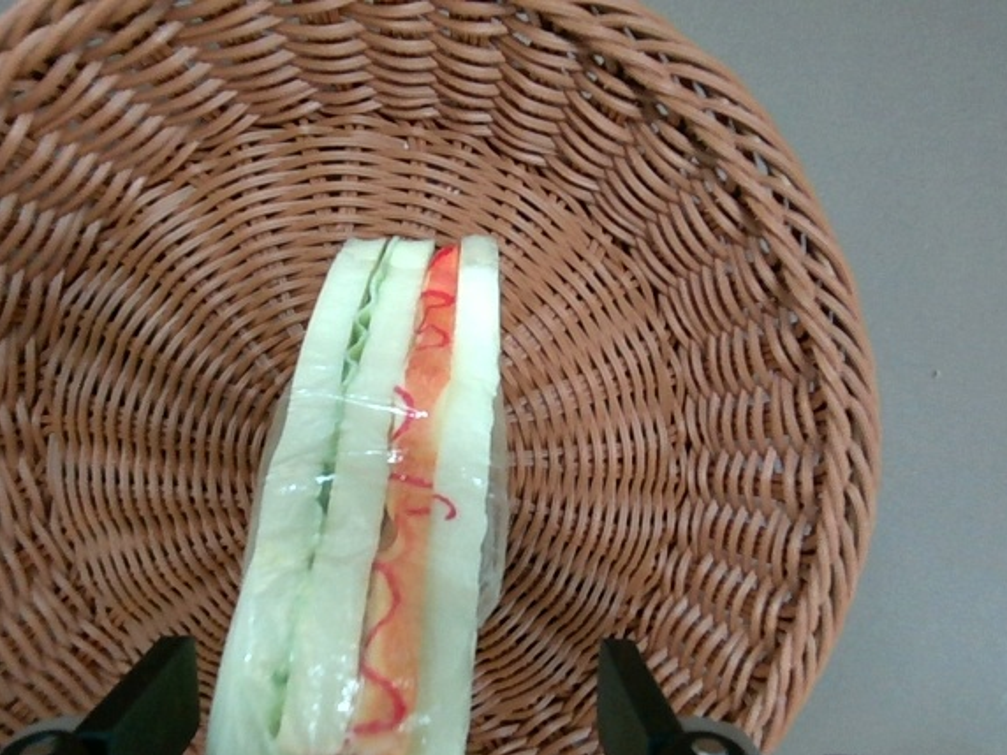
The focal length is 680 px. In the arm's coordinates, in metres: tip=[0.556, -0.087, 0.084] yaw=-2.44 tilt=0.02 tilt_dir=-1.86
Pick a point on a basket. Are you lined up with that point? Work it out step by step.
Basket: pixel (99, 351)
Spot straight below the gripper: (403, 650)
Error right in the image ~ -0.101 m
Error up in the image ~ 0.070 m
Image right, in the arm's axes = (cos(yaw), sin(yaw)) = (cos(-2.44), sin(-2.44)) = (-0.764, -0.645)
Image up, in the arm's axes = (-sin(yaw), cos(yaw)) = (0.645, -0.764)
Move = error right * image right + error up * image up = -0.101 * (-0.764, -0.645) + 0.070 * (0.645, -0.764) = (0.122, 0.012) m
New position = tip + move = (0.556, -0.087) + (0.122, 0.012) = (0.678, -0.075) m
Length of the move = sqrt(0.122**2 + 0.012**2) = 0.123 m
Lined up (within 0.02 m)? 0.123 >= 0.02, so no
